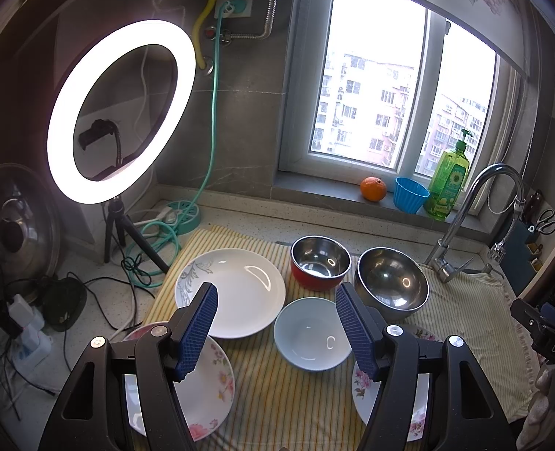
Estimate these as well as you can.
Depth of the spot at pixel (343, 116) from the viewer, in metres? 0.582 metres
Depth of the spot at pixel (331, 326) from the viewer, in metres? 0.296 metres
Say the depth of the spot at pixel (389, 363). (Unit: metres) 0.061 metres
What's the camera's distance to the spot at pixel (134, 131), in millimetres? 450 millimetres
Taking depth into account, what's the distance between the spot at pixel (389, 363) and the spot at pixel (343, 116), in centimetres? 65.3 centimetres
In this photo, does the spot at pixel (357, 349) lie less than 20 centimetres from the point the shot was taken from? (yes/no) yes
